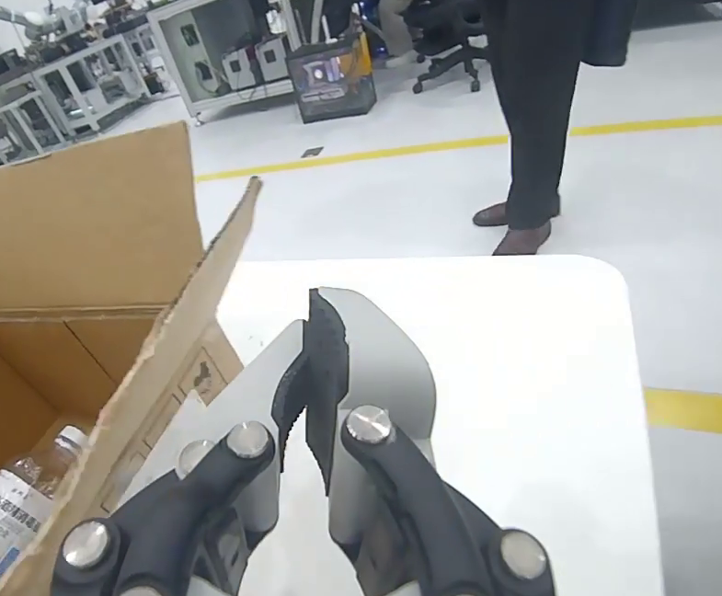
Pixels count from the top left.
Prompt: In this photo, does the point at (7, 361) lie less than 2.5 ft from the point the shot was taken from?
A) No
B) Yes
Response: B)

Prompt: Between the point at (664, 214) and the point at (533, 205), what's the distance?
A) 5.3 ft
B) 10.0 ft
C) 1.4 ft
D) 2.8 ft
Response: C)

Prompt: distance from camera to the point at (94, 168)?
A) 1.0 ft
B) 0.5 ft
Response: A)

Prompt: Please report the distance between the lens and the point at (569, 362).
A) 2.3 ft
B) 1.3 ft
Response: B)

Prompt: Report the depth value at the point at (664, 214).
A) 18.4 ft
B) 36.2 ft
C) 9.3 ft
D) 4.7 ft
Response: D)

